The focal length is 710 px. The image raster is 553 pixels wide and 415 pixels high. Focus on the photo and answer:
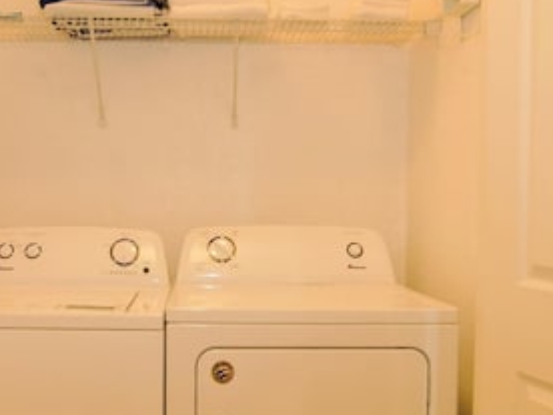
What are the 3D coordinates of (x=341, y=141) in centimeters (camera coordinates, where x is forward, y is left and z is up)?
(242, -21, 21)

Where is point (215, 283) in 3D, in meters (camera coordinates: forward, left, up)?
(2.04, 0.18, -0.22)

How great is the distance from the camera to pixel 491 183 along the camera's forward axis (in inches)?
54.3

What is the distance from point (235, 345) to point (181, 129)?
3.19 ft

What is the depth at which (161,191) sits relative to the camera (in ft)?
7.71

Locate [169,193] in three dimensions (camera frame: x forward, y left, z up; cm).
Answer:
(235, 36, 4)

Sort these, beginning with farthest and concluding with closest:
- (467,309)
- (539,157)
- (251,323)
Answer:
(467,309)
(251,323)
(539,157)

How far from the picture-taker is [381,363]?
64.6 inches

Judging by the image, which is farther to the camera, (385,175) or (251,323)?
(385,175)

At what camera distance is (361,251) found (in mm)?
2148

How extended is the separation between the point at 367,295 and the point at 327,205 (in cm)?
57

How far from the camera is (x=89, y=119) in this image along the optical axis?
2334 millimetres

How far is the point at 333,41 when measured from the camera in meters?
2.41

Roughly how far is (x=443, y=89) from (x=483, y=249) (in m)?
0.82

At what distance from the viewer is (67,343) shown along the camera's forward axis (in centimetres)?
158

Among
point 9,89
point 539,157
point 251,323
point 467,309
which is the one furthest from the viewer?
point 9,89

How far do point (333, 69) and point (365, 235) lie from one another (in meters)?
0.60

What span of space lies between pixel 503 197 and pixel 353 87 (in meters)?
1.16

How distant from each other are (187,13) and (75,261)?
2.52 ft

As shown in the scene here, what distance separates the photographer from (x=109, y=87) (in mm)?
2341

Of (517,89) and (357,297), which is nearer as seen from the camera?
(517,89)

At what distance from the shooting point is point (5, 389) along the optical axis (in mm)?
1560

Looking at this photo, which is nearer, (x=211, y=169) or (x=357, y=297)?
(x=357, y=297)
